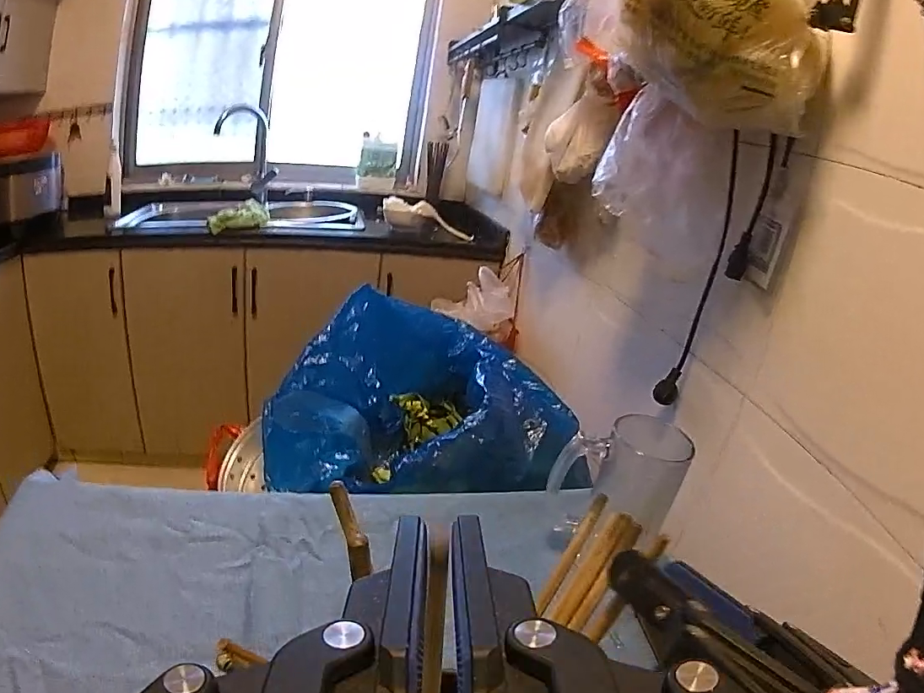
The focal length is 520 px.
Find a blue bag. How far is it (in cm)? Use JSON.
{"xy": [384, 347], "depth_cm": 77.3}
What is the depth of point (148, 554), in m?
0.407
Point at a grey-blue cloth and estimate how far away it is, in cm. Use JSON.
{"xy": [94, 587], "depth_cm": 35.6}
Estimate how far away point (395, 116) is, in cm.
173.7
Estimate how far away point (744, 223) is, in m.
0.528
